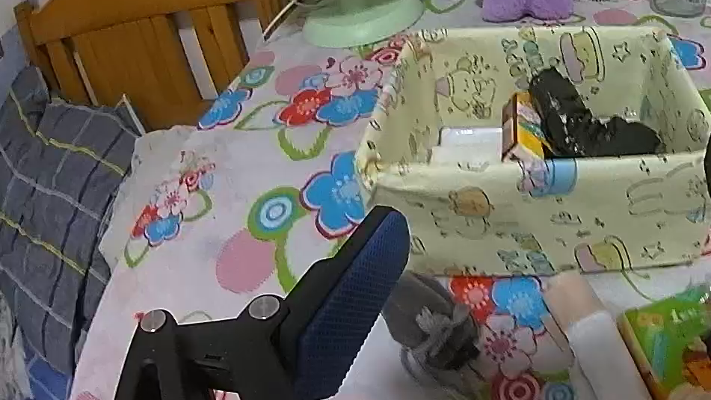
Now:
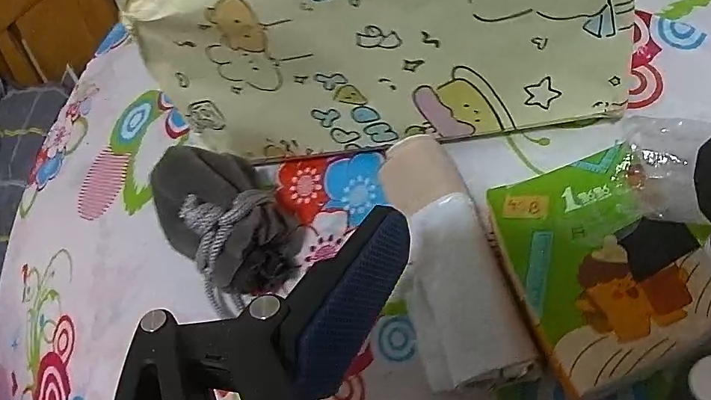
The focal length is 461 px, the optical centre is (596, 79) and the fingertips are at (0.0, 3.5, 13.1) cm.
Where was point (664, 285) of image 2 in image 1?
out of view
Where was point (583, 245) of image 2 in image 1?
[683, 341]
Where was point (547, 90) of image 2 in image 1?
[656, 248]
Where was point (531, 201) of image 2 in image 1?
[653, 317]
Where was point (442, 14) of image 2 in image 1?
[610, 210]
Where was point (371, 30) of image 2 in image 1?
[563, 214]
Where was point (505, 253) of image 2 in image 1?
[637, 346]
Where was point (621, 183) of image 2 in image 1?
[703, 308]
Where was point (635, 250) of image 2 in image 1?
out of view
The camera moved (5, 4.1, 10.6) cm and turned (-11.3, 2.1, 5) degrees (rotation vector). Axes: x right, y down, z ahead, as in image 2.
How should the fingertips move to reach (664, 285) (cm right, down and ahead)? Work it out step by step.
Same point in image 1: out of view, so can't triangulate
Depth ≈ 11.8 cm
Right of the camera ≈ 1.9 cm
Down from the camera ≈ 5.7 cm
Offset = (right, down, depth) − fingertips = (1.9, 5.7, 11.8) − (0.0, 3.5, 13.1) = (1.9, 2.2, -1.3) cm
Between the fingers? no
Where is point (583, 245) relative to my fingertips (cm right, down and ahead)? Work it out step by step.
Same point in image 1: (683, 341)
Lens distortion: too large to triangulate
Depth ≈ 12.6 cm
Right of the camera ≈ -0.4 cm
Down from the camera ≈ 4.8 cm
Offset = (right, down, depth) − fingertips = (-0.4, 4.8, 12.6) − (0.0, 3.5, 13.1) = (-0.4, 1.3, -0.5) cm
Between the fingers? maybe
